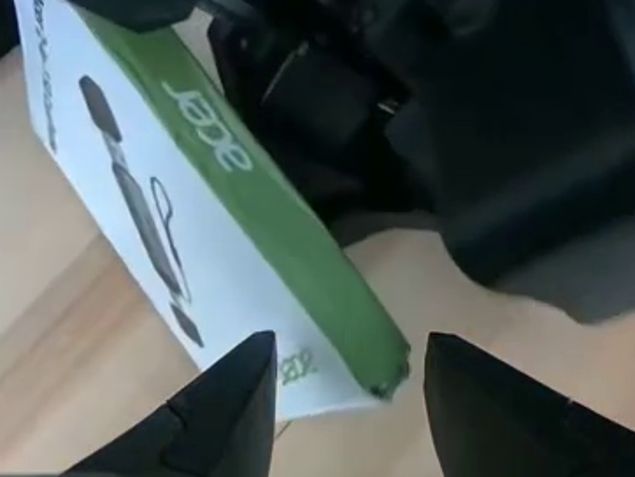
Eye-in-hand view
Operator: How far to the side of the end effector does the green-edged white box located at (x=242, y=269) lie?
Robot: Left 0.023 metres.
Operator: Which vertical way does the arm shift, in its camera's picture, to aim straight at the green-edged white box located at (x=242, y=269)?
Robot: Up.
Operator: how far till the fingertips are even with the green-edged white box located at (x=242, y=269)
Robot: 0.007 metres.
